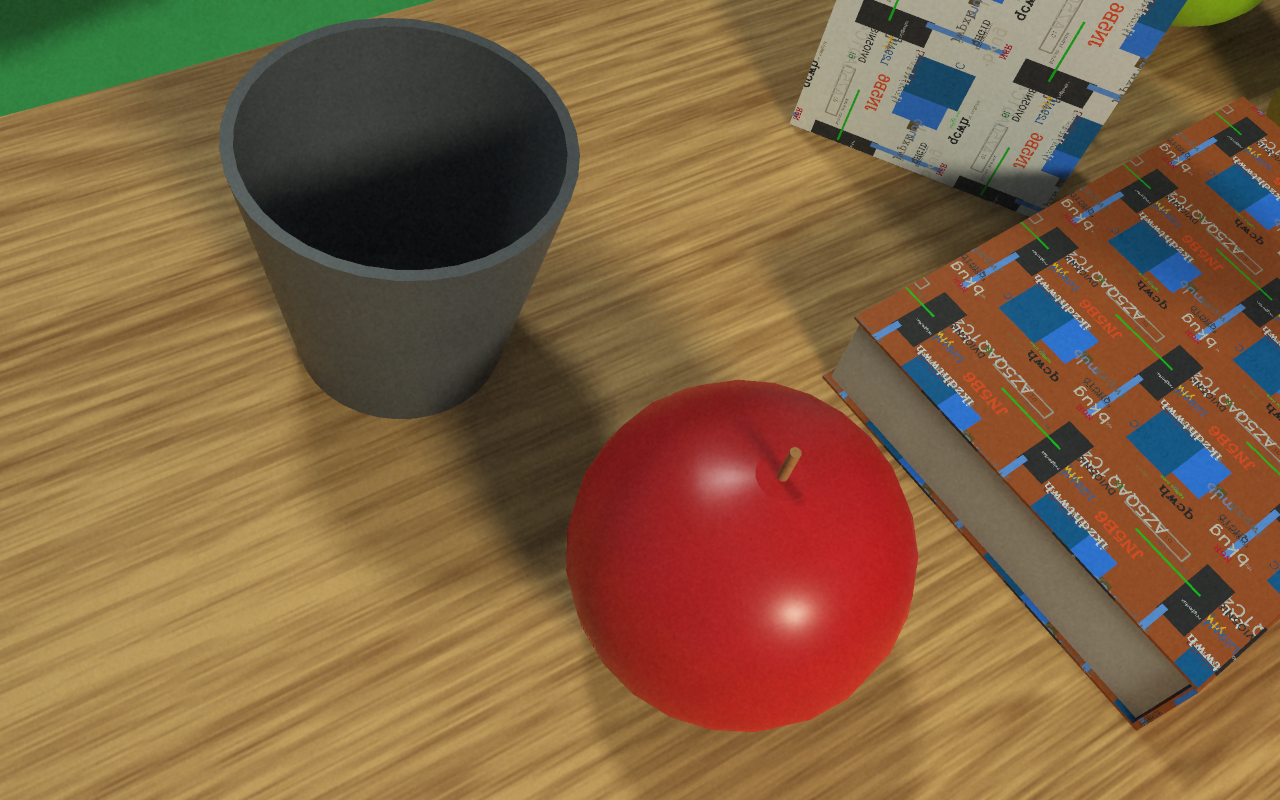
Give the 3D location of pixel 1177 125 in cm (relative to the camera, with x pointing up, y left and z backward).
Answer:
(10.2, -20.1, -46.3)

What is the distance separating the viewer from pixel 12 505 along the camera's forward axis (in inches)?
12.11

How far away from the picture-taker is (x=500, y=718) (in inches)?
11.82

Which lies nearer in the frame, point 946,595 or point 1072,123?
point 946,595

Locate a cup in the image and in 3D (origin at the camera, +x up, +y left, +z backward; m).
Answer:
[399,193], at (0.058, 0.067, -0.348)

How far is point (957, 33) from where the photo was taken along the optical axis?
0.377m

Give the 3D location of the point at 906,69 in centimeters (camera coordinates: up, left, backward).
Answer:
(10.5, -8.4, -39.3)

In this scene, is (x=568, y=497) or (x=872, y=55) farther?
(x=872, y=55)

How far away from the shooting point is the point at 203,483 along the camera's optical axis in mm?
319

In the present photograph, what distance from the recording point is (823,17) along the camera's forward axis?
46.1 centimetres

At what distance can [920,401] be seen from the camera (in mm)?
342

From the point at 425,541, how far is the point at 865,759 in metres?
0.125

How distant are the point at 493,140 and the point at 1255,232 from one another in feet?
0.797

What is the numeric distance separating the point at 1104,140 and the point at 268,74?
0.301 metres

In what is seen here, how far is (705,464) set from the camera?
26.2cm

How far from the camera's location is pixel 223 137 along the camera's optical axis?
11.04 inches

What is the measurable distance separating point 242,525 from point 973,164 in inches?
10.17

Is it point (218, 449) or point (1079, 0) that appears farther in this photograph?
point (1079, 0)
